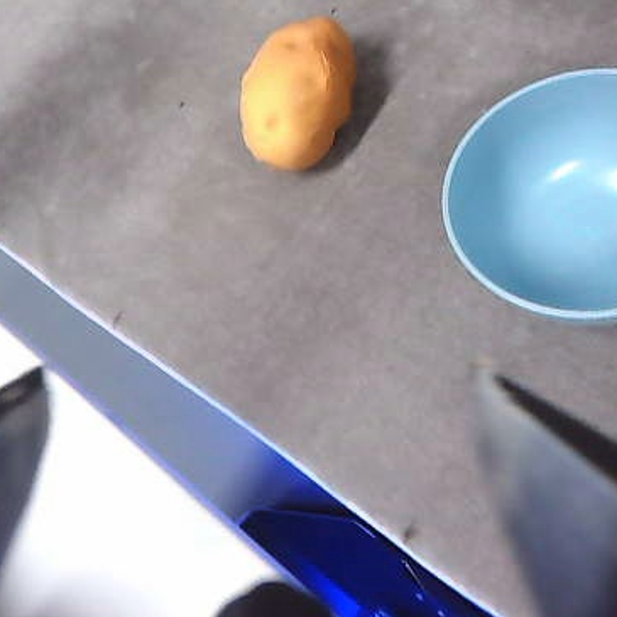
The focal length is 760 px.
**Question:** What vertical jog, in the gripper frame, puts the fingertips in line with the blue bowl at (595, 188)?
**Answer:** Down 4.3 cm.

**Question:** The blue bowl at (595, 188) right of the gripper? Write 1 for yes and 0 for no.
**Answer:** 1

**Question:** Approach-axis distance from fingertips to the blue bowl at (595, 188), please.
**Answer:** Approx. 24.9 cm.

